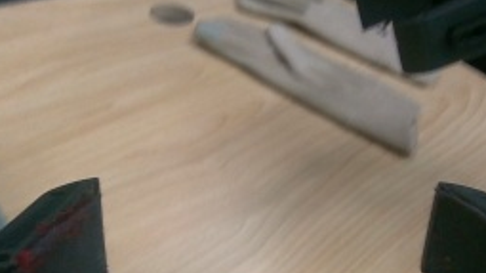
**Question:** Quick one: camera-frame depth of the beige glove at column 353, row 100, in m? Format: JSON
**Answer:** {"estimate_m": 0.378}

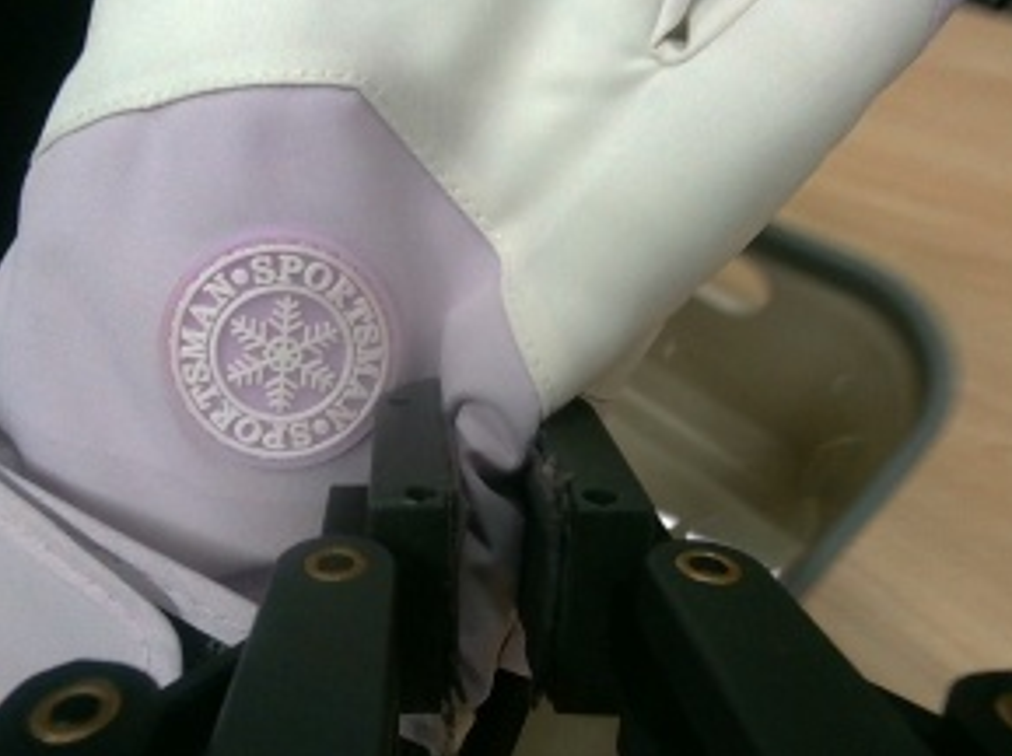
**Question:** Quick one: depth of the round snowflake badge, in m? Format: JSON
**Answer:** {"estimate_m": 0.092}

